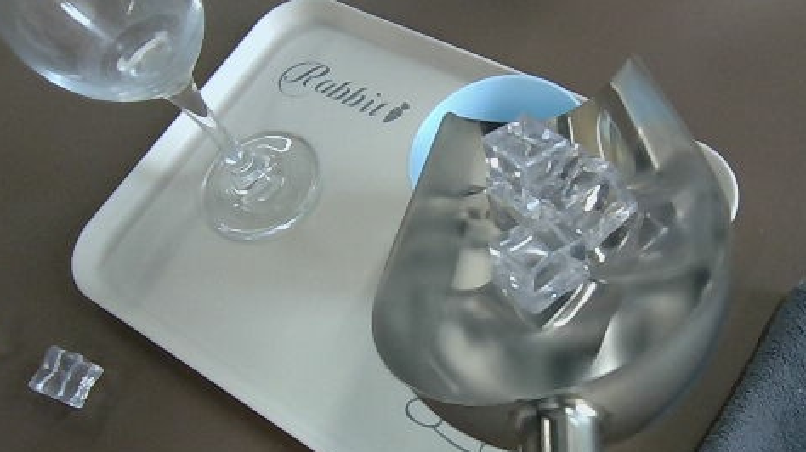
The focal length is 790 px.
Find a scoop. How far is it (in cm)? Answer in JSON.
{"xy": [570, 379], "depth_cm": 13.3}
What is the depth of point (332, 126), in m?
0.443
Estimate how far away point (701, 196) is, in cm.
15.0
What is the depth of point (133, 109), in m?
0.480
